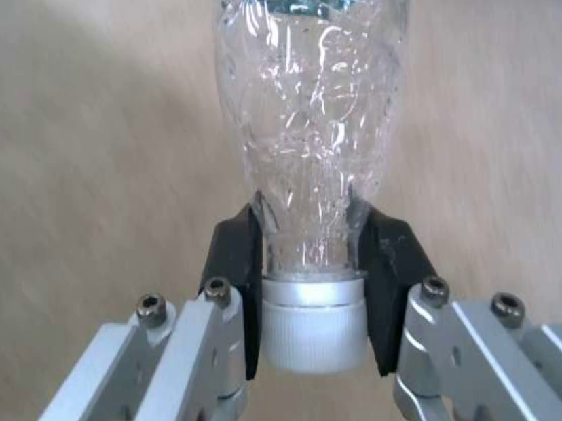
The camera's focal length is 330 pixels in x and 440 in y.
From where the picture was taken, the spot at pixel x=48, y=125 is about 668 millimetres away.
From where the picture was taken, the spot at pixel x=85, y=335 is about 432 millimetres away.
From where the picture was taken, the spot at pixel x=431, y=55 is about 796 millimetres away.
